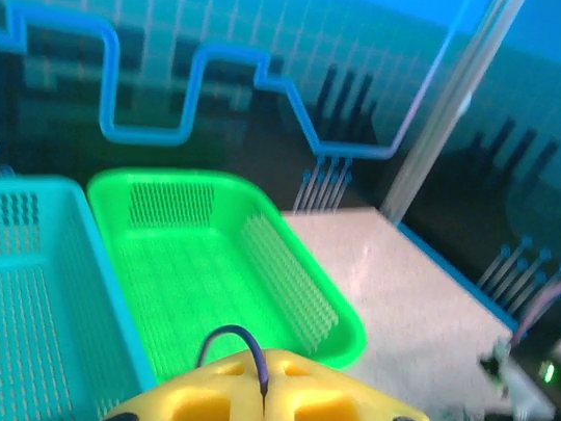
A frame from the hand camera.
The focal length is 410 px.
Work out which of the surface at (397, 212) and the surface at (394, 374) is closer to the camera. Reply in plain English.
The closer one is the surface at (394, 374).

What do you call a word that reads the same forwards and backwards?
A palindrome

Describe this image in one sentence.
A wrist-camera view of a yellow gripper in front of a bright green basket and a teal one on a pale surface, with a dark, blue-lined backdrop behind.

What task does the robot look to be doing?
Possibly sorting items into baskets

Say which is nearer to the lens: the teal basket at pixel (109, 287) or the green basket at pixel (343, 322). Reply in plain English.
The nearer one is the teal basket.

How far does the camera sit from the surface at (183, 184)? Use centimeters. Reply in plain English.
About 62.1 centimetres.

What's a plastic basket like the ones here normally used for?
It's used to hold and organize small items.

